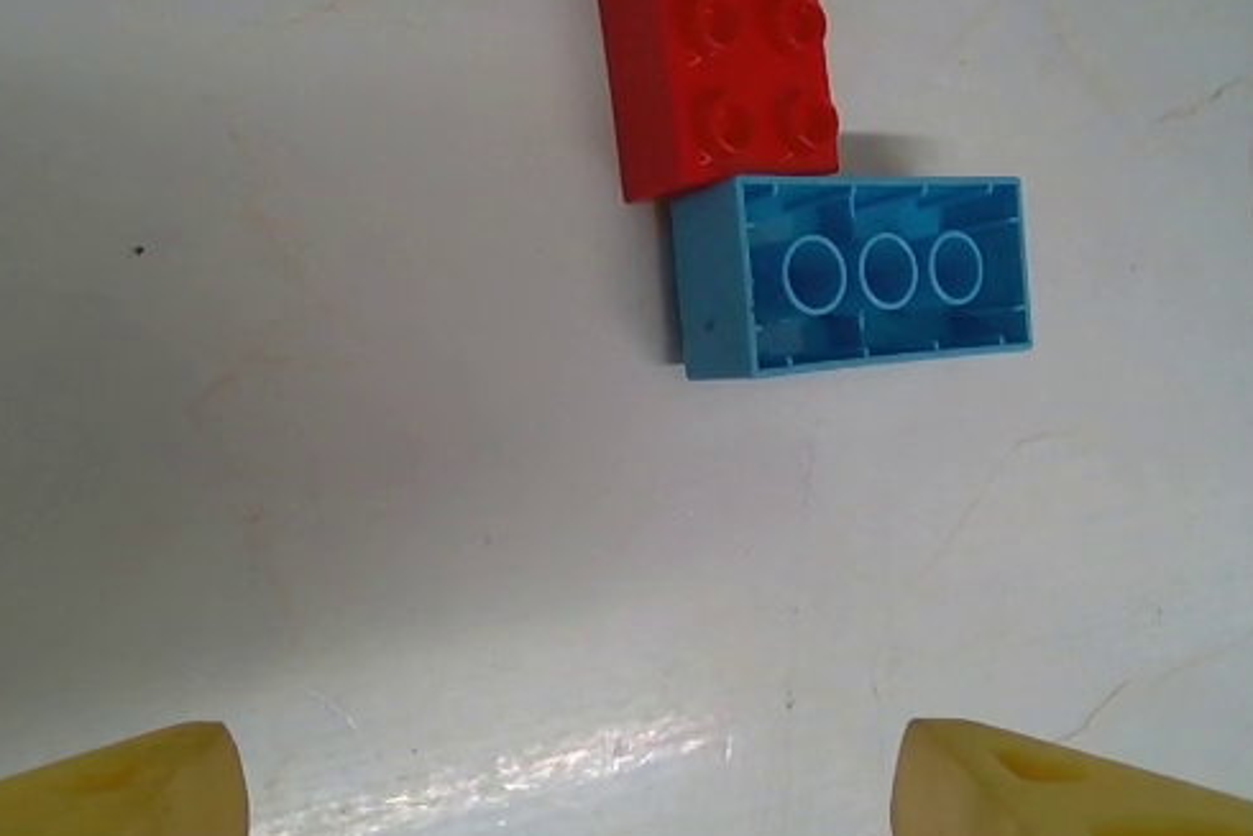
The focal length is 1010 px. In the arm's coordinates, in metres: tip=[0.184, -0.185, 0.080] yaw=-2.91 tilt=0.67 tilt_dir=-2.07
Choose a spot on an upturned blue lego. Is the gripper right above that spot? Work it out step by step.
Upturned blue lego: at (857, 274)
Spot straight below the gripper: (365, 646)
Error right in the image ≈ 0.076 m
Error up in the image ≈ 0.057 m
Image right, in the arm's axes = (cos(yaw), sin(yaw)) = (cos(-2.91), sin(-2.91)) = (-0.973, -0.230)
Image up, in the arm's axes = (-sin(yaw), cos(yaw)) = (0.230, -0.973)
Move = error right × image right + error up × image up = 0.076 × (-0.973, -0.230) + 0.057 × (0.230, -0.973) = (-0.061, -0.073) m
New position = tip + move = (0.184, -0.185) + (-0.061, -0.073) = (0.123, -0.258) m
Distance to move = √((-0.061)² + (-0.073)²) = 0.095 m
Lined up (within 0.02 m)? 0.095 ≥ 0.02, so no
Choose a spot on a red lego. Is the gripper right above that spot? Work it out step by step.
Red lego: at (717, 31)
Spot straight below the gripper: (365, 646)
Error right in the image ≈ 0.051 m
Error up in the image ≈ 0.094 m
Image right, in the arm's axes = (cos(yaw), sin(yaw)) = (cos(-2.91), sin(-2.91)) = (-0.973, -0.230)
Image up, in the arm's axes = (-sin(yaw), cos(yaw)) = (0.230, -0.973)
Move = error right × image right + error up × image up = 0.051 × (-0.973, -0.230) + 0.094 × (0.230, -0.973) = (-0.028, -0.103) m
New position = tip + move = (0.184, -0.185) + (-0.028, -0.103) = (0.156, -0.288) m
Distance to move = √((-0.028)² + (-0.103)²) = 0.107 m
Lined up (within 0.02 m)? 0.107 ≥ 0.02, so no
